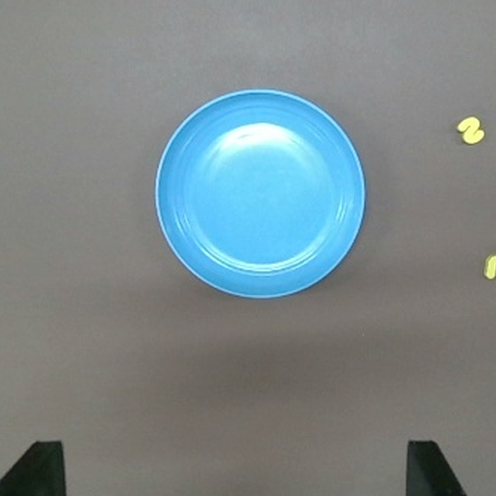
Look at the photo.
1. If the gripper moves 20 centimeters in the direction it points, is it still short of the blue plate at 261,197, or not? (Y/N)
Y
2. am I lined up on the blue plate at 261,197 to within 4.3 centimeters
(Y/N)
N
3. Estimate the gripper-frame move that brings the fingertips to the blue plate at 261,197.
left 0.3 centimeters, up 6.3 centimeters and forward 40.9 centimeters
